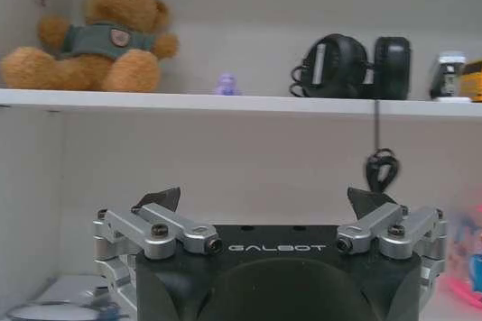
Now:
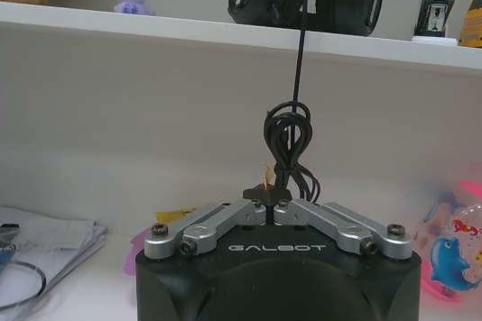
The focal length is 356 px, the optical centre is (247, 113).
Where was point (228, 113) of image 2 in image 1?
[284, 168]
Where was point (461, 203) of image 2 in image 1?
[479, 225]
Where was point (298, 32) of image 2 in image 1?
[371, 100]
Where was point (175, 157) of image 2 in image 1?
[240, 211]
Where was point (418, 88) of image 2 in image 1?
[430, 135]
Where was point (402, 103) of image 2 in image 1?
[419, 148]
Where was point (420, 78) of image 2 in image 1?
[430, 128]
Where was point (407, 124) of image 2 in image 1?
[426, 165]
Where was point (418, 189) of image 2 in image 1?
[443, 218]
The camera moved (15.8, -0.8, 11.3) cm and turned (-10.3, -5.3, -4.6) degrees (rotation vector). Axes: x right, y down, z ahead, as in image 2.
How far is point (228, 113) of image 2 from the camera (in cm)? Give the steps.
Same point in image 1: (284, 168)
Lens distortion: small
Without the rotation = (284, 168) rotated by (10.3, 5.3, 4.6) degrees = (315, 108)
Parallax in x = 315 - 228 = 87 px
Pixels from centre = 315 - 247 = 68 px
Depth = (focal length · move right - pixels from centre · move ahead) / parallax = (356 · 15.8 - 68 · 11.3) / 87 = (5624.8 - 768.4) / 87 = 4856.4 / 87 = 55.8 cm
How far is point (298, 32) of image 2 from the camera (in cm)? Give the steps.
Same point in image 1: (371, 100)
Lens distortion: small
Without the rotation = (371, 100) rotated by (10.3, 5.3, 4.6) degrees = (416, 45)
Parallax in x = 416 - 298 = 118 px
Pixels from centre = 416 - 247 = 169 px
Depth = (focal length · move right - pixels from centre · move ahead) / parallax = (356 · 15.8 - 169 · 11.3) / 118 = (5624.8 - 1909.7) / 118 = 3715.1 / 118 = 31.5 cm
